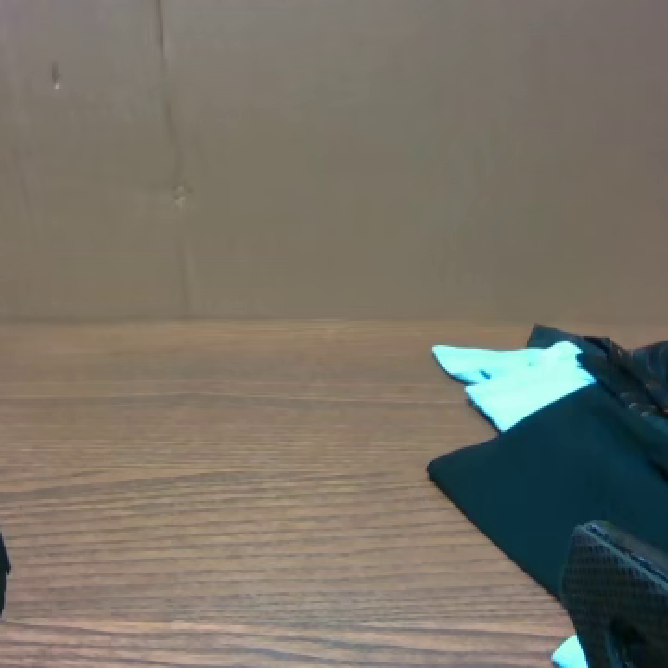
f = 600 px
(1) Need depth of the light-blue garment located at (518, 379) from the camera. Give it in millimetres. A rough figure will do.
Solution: approximately 485 millimetres
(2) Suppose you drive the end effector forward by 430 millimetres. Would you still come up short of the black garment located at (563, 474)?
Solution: no
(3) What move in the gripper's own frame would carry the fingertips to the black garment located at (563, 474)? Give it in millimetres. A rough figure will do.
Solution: 175 millimetres right / 169 millimetres down / 238 millimetres forward
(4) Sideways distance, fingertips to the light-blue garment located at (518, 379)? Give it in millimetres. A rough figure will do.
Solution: 187 millimetres right
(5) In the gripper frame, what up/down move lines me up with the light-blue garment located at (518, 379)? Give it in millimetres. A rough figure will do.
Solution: 165 millimetres down
